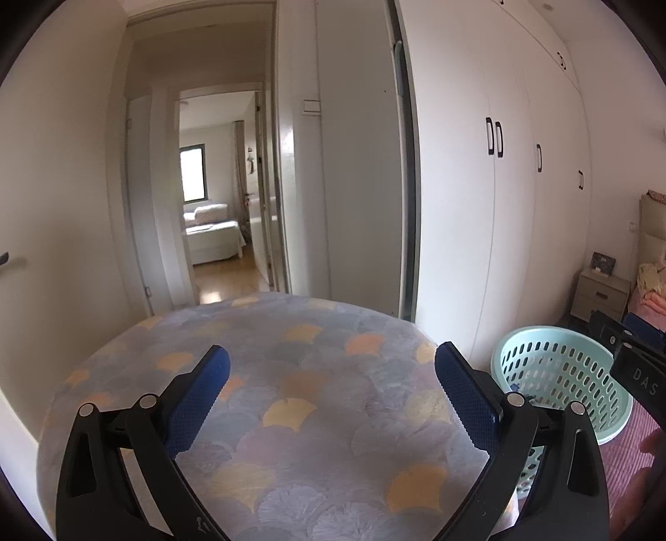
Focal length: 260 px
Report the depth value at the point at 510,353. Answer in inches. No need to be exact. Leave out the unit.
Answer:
13
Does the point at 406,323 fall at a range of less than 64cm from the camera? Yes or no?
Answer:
yes
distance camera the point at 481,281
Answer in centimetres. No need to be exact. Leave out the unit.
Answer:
73
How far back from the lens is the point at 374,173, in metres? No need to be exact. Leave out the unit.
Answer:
0.66
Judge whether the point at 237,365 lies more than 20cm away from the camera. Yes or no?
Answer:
yes
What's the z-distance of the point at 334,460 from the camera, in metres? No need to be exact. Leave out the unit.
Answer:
0.17
